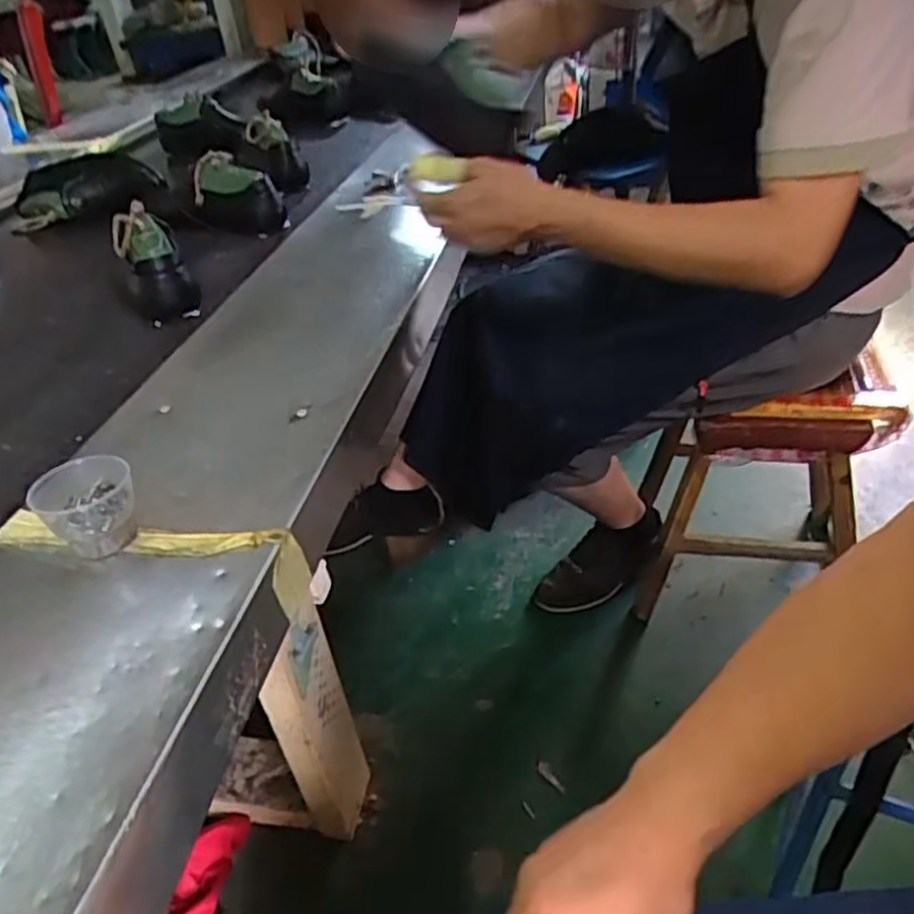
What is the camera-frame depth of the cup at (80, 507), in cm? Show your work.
Edges: (25, 504), (134, 504)
True span across the view ~ 7.5 cm
Span in pixels = 134 - 25 = 109 px
Focal length ~ 740 px
Distance from the camera = focal length * true span / span in pixels = 740 * 7.5 / 109 = 50.9 cm
